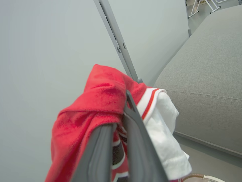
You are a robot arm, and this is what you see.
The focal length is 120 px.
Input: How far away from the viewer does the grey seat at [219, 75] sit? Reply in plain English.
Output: In this image, the depth of the grey seat at [219, 75] is roughly 43.1cm.
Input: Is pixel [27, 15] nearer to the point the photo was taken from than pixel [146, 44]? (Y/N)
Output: Y
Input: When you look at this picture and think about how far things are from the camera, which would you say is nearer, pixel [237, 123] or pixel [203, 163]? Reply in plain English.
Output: Looking at pixel [237, 123] and pixel [203, 163], the camera sits closer to pixel [237, 123].
